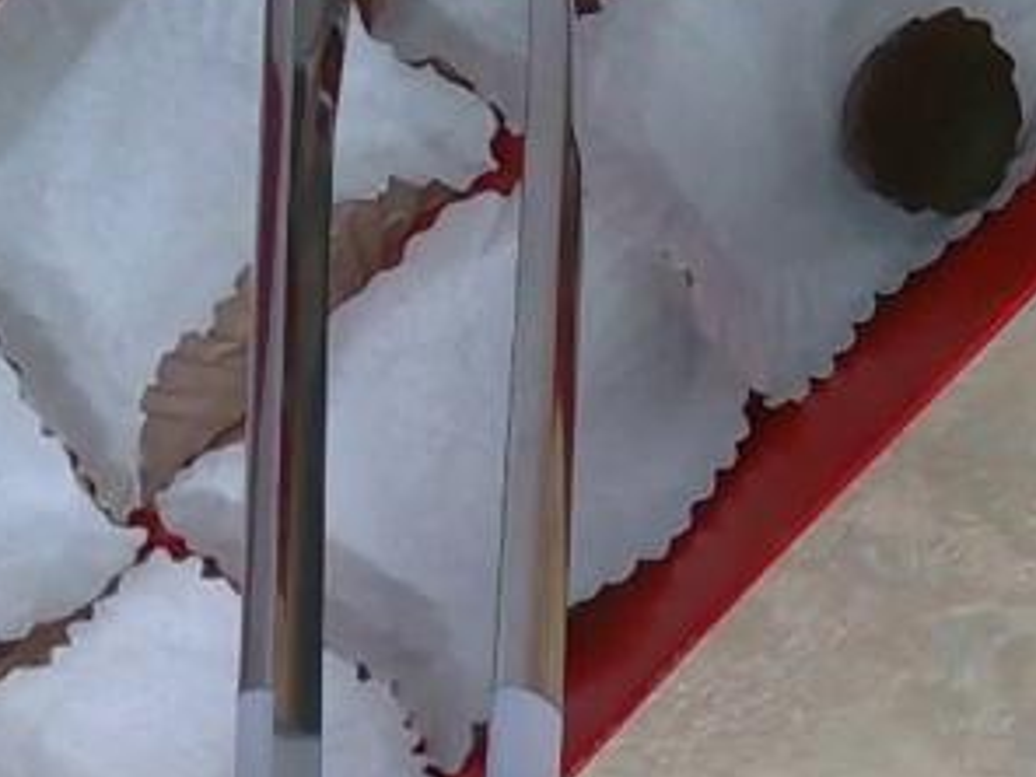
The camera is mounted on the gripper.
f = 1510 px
A gripper closing on the chocolate near 932,103 needs an opening of about 2.7 cm.
